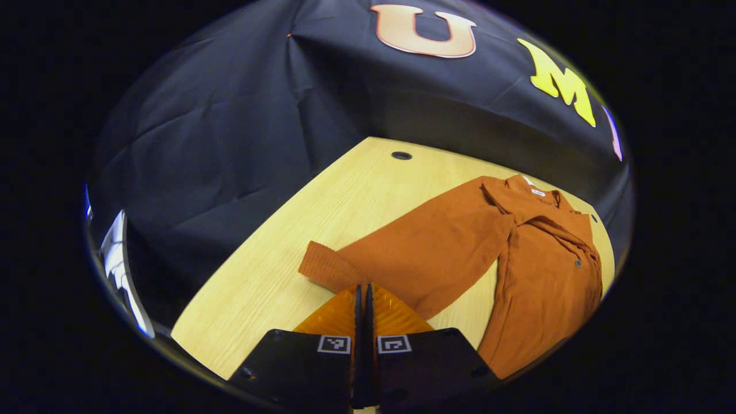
1. What's the range from the camera to point (519, 261)?
Options: 247 mm | 169 mm
169 mm
2. Which one is farther, camera-wise: point (482, 160) or point (278, 195)?
Options: point (482, 160) | point (278, 195)
point (278, 195)
3. the depth at point (489, 171)?
Options: 2566 mm | 425 mm | 1409 mm | 774 mm
425 mm
4. Quick one: depth of point (294, 303)?
Options: 255 mm | 744 mm | 149 mm | 436 mm
149 mm
5. What's the depth of point (339, 270) in this frame?
Options: 300 mm | 169 mm
169 mm
6. What distance separates point (481, 271) from the camera?
Options: 174 mm | 99 mm
174 mm
7. Point (482, 160) to point (339, 270), how far?
Options: 562 mm | 912 mm | 1480 mm
562 mm
